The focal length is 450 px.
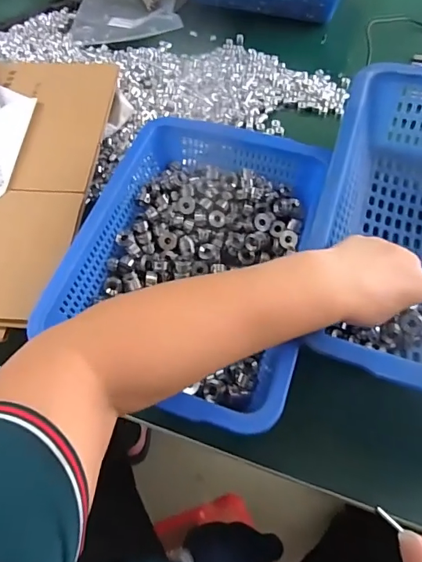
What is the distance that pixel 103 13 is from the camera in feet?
2.445

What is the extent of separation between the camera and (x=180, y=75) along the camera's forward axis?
0.663m

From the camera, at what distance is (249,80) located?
66.1cm

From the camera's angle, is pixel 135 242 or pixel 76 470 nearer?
pixel 76 470

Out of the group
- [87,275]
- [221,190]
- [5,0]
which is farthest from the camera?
[5,0]

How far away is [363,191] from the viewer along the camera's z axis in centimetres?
55.7

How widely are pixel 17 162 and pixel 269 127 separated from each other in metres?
0.348

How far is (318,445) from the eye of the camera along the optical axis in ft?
1.535

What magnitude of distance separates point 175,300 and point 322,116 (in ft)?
1.496

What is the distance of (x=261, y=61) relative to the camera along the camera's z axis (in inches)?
27.00

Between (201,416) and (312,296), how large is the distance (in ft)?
0.422

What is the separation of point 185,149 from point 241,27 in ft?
1.167

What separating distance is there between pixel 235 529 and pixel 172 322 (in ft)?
1.566

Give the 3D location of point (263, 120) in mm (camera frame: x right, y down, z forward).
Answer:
(77, -233, 634)

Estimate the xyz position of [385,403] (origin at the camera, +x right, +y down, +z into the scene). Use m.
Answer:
(0.172, 0.119, 0.479)

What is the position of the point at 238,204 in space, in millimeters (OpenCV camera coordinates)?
(31, -89, 509)

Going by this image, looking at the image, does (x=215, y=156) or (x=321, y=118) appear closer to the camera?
(x=215, y=156)

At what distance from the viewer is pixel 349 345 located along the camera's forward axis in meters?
0.380

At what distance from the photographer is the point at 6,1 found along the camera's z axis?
0.881 metres

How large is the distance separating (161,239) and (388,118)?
31.8 cm

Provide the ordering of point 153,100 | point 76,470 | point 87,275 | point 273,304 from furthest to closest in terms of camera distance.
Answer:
1. point 153,100
2. point 87,275
3. point 273,304
4. point 76,470

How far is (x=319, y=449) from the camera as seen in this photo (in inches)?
18.41

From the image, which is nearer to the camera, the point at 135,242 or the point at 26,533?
the point at 26,533
